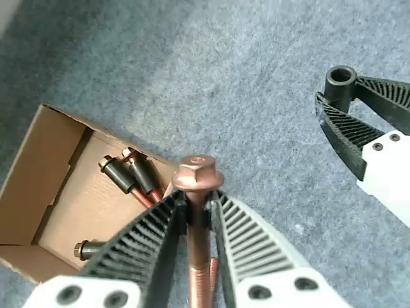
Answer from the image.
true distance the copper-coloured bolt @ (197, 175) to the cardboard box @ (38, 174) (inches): 10.0
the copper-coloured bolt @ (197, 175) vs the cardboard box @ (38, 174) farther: cardboard box
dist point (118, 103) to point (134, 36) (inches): 3.1
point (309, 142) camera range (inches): 11.1
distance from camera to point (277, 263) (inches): 3.3
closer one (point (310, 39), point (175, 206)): point (175, 206)
